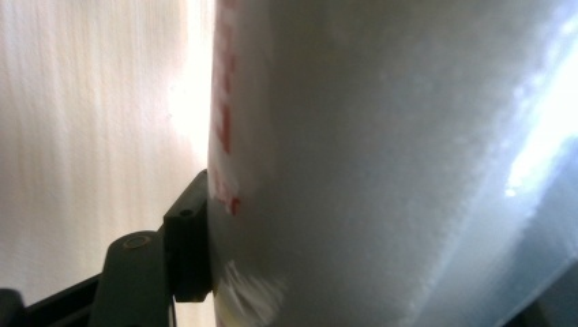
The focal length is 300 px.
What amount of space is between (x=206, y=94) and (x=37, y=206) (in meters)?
0.151

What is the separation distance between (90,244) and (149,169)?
5.5 centimetres

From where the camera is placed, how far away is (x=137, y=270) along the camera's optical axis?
2.37 inches

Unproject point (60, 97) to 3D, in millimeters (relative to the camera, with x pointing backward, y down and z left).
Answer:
(-137, -31, 106)

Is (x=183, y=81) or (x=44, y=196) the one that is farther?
(x=183, y=81)

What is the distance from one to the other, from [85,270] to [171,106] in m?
0.114

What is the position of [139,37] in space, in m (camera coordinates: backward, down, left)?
(-0.183, -0.078, 0.092)

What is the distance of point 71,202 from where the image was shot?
14.1cm

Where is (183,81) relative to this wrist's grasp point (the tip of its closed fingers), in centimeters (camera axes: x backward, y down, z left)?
(-11.0, -6.9, 8.8)

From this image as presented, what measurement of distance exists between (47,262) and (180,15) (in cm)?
18.2

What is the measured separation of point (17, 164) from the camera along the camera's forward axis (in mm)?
120

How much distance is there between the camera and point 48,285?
130 millimetres

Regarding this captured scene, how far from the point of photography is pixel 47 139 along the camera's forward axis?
0.430 feet

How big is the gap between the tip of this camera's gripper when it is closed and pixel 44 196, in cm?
11.8

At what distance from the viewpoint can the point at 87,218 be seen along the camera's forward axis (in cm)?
14.8

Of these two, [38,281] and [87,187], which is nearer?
[38,281]

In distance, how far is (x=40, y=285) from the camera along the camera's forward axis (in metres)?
0.127

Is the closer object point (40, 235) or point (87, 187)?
point (40, 235)

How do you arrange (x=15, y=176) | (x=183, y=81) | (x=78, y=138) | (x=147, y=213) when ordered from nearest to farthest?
1. (x=15, y=176)
2. (x=78, y=138)
3. (x=147, y=213)
4. (x=183, y=81)

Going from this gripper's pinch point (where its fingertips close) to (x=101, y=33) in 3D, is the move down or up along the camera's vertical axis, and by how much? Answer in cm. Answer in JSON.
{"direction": "up", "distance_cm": 7.6}

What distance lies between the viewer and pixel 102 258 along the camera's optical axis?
0.510ft

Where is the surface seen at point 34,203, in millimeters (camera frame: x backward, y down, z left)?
(-126, 17, 109)

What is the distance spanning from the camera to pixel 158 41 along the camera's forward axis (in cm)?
19.9

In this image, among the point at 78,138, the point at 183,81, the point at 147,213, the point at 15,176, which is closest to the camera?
the point at 15,176

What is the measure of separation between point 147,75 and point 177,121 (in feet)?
0.127

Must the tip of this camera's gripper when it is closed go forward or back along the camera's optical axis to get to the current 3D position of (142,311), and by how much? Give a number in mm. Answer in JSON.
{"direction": "back", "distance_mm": 61}

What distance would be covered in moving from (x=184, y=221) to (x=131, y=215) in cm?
12.3
